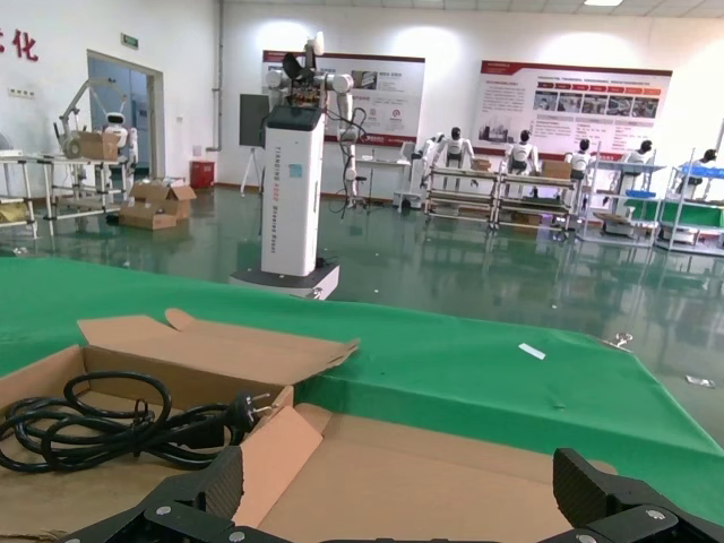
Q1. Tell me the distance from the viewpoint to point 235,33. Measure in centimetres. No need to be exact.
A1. 651 centimetres

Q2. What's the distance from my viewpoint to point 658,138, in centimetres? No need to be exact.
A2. 588 centimetres

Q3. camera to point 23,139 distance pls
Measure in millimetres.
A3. 4563 millimetres

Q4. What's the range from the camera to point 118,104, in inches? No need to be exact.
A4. 218 inches

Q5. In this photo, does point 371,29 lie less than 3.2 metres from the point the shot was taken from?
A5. No

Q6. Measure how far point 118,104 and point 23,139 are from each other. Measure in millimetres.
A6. 1301 millimetres

